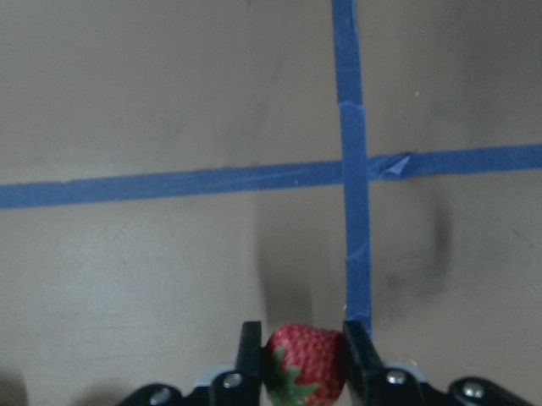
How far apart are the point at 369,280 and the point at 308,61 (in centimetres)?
9.4

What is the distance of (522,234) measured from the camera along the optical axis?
0.165 metres

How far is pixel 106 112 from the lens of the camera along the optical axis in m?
0.157

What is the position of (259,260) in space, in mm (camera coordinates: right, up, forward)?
(-5, -23, 166)

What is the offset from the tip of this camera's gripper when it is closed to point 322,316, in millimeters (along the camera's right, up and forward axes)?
(9, 9, 9)

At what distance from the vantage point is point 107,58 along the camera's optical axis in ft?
0.507

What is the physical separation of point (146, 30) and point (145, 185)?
61 millimetres

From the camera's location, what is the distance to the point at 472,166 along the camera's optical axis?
16.1cm

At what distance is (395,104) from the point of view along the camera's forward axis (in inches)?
6.21

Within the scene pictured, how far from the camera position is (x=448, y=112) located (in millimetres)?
158

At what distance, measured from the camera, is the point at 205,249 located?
0.165m

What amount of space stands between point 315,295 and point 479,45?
121 mm

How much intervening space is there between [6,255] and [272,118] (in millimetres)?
126

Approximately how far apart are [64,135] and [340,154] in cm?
11.2

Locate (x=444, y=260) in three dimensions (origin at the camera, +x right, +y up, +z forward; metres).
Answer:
(0.073, -0.024, 0.166)

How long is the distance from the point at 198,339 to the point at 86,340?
0.159ft

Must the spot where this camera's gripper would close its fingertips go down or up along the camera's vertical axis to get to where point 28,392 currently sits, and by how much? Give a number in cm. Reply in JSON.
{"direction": "down", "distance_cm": 2.6}

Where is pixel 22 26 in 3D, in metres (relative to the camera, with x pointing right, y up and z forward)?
(-0.098, 0.070, 0.153)

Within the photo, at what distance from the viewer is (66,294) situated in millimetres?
167

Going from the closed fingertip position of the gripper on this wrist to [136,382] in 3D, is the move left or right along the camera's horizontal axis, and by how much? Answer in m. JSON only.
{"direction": "left", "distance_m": 0.072}

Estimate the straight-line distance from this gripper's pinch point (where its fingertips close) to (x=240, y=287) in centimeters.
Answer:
3.5

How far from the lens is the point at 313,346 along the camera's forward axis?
136 mm
